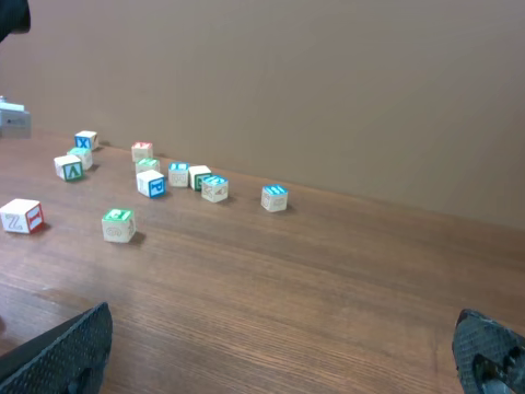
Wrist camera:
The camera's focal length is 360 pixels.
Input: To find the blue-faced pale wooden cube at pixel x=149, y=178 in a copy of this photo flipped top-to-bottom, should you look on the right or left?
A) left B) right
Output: A
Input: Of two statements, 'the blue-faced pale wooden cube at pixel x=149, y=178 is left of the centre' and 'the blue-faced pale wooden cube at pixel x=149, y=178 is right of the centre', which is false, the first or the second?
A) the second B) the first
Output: A
